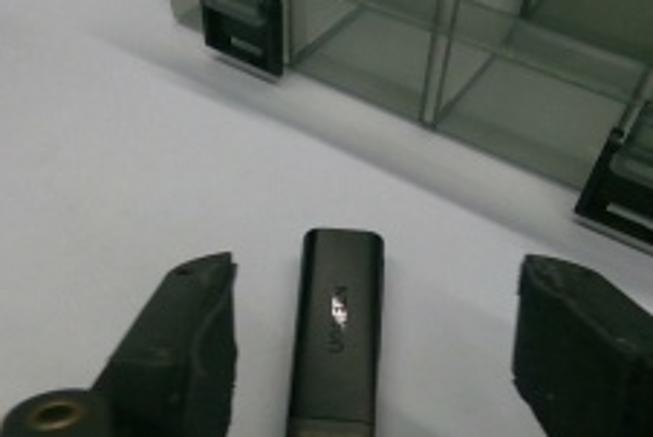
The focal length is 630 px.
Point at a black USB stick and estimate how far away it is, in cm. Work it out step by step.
Position in the image: (333, 366)
Edge pixels: (293, 373), (376, 378)
Span in the image = sqrt((376 - 293)^2 + (378 - 373)^2) = 83 px
Actual span ≈ 1.6 cm
Depth = focal length * actual span / span in the image = 630 * 1.6 / 83 = 12.1 cm
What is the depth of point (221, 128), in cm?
17.6
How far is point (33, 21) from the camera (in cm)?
20.8
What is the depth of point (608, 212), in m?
0.151
